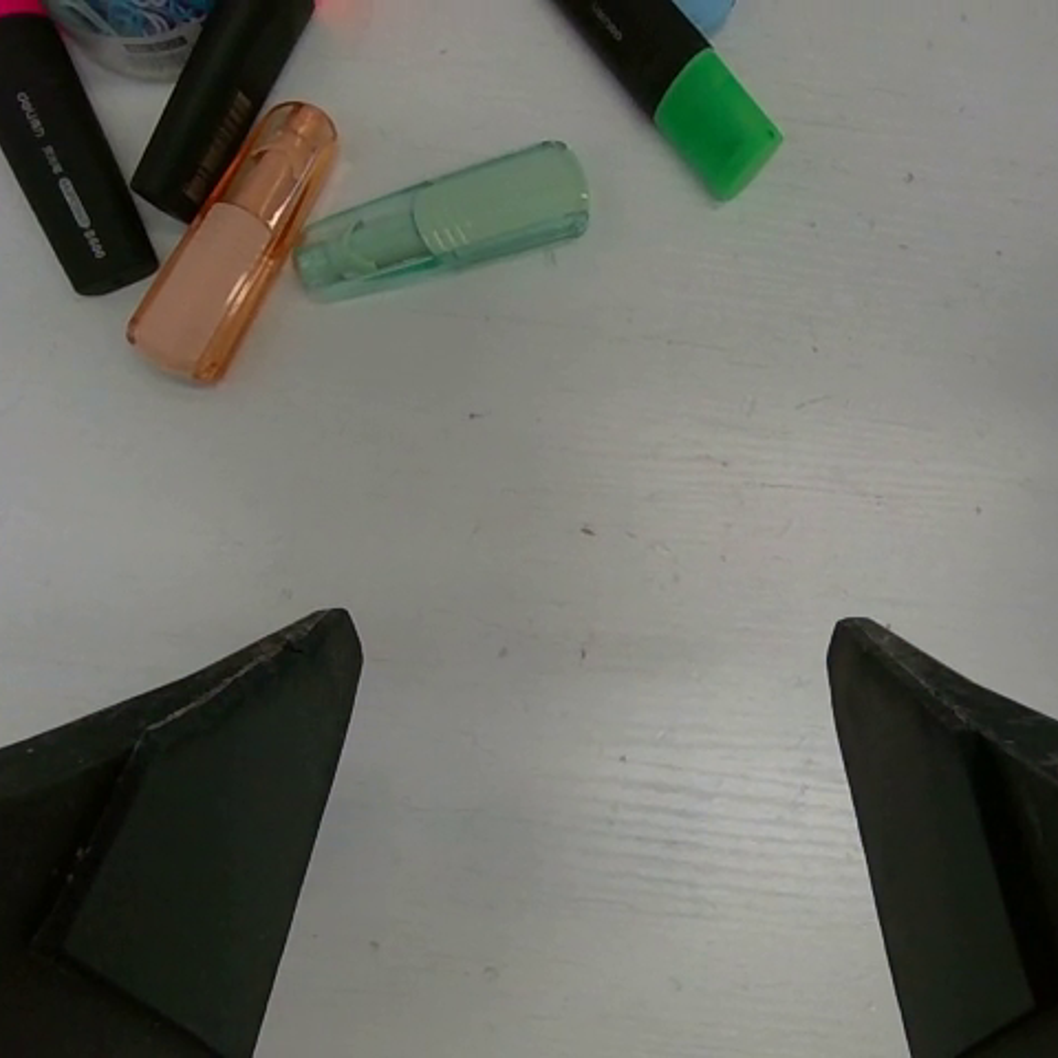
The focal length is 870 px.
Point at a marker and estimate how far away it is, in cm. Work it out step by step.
Pixel: (444, 219)
Edges: (295, 263), (584, 183)
Size in pixels = √((584 − 295)² + (263 − 183)²) = 300 px
Actual size ≈ 8.4 cm
Distance from the camera = focal length × actual size ÷ size in pixels = 870 × 8.4 ÷ 300 = 24.4 cm
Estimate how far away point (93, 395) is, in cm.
24.5
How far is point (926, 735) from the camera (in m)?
0.10
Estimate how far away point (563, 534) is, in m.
0.25
